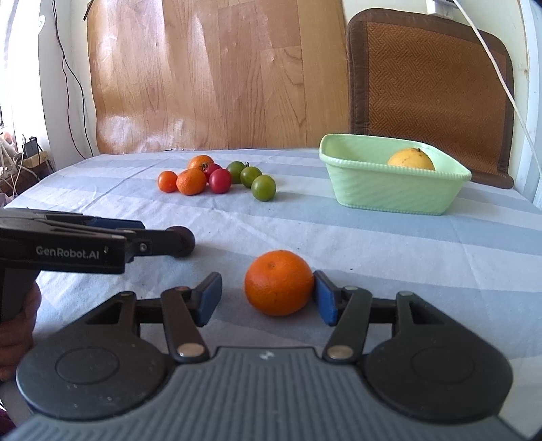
The z-distance from the camera to the spot at pixel (313, 54) is 0.416 m.
Of the spot at pixel (82, 280) and the spot at pixel (341, 8), the lower depth value goes to the spot at pixel (82, 280).
The spot at pixel (470, 159) sits 0.391 m from the camera.
Between the spot at pixel (147, 329) and the spot at pixel (350, 20), the greater distance from the camera belongs to the spot at pixel (350, 20).
By my estimate, the spot at pixel (292, 159) is 0.451 m from the camera.
A string stretched from the spot at pixel (313, 54) to the spot at pixel (292, 159) would measure 0.221 m.
